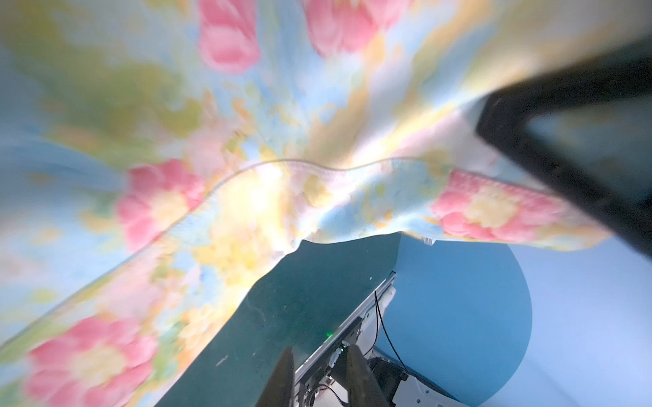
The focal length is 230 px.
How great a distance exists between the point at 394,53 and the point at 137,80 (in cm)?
9.5

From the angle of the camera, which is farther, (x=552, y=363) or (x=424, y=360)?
(x=424, y=360)

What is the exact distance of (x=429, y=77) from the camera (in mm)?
89

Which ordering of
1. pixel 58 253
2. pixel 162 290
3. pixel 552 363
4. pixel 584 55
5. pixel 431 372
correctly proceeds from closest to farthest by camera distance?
1. pixel 584 55
2. pixel 58 253
3. pixel 162 290
4. pixel 552 363
5. pixel 431 372

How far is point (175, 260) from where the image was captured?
12.5cm

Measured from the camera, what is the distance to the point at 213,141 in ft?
0.352

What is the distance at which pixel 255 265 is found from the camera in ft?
0.562

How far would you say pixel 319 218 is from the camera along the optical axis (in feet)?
0.517

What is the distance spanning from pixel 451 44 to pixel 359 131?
4.6 cm

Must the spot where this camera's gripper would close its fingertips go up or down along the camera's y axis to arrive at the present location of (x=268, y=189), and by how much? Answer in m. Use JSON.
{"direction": "up", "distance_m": 0.068}

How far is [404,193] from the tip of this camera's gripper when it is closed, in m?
0.086

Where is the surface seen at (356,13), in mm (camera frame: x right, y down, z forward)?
(12, -70, 83)

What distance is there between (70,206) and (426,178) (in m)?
0.151

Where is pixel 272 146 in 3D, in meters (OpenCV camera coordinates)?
(-0.028, -0.036, 0.123)

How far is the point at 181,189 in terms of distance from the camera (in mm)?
110

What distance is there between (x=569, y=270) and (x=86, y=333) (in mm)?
716

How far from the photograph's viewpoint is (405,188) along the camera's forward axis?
0.126m

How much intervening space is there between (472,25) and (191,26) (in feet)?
0.312

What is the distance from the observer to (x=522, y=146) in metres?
0.084

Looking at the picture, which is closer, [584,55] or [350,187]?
[584,55]

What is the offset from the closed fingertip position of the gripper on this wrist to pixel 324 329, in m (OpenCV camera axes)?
(0.003, 0.118, 0.279)

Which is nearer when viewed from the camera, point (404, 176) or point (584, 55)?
point (584, 55)

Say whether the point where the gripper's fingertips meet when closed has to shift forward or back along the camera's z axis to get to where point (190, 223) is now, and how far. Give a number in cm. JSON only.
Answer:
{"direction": "forward", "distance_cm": 2.7}

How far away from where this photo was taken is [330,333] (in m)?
0.405

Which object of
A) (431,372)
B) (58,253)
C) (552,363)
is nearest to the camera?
(58,253)

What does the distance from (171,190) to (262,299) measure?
0.145 meters

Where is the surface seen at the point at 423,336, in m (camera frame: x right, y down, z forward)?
(0.295, 0.323, 0.667)
